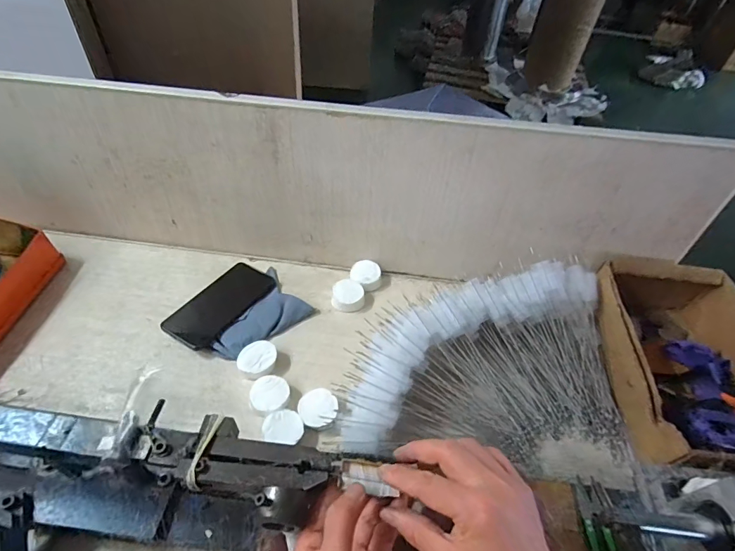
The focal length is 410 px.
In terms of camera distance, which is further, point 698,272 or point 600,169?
point 698,272

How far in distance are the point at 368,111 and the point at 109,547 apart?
54.6 cm

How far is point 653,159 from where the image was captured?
50.9 centimetres

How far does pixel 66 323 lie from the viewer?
572mm

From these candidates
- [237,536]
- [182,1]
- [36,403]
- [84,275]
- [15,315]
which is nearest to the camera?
[237,536]

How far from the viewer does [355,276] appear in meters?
0.648

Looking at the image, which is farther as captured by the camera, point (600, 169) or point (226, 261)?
point (226, 261)

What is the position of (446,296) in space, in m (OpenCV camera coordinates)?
(0.105, 0.027, 0.536)

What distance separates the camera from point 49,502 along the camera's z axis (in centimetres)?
38.2

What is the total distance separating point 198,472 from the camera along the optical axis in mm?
310

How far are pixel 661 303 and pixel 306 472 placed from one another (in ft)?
1.978

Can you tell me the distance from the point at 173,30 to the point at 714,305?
1.440 metres

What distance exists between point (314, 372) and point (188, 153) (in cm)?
35.1

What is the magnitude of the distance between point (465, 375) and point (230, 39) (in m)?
1.171

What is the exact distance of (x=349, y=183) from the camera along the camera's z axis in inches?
22.49

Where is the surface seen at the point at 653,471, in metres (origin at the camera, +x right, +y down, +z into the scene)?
(0.297, 0.204, 0.420)

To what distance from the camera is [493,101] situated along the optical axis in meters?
2.634

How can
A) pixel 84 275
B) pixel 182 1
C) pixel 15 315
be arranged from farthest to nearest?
pixel 182 1 → pixel 84 275 → pixel 15 315

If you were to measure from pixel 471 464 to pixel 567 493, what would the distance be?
0.701 feet

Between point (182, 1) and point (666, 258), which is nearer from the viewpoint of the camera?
point (666, 258)

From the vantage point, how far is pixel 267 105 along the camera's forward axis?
0.509m

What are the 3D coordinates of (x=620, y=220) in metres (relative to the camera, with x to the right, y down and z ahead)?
(0.357, -0.078, 0.573)

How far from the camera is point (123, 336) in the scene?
1.864ft
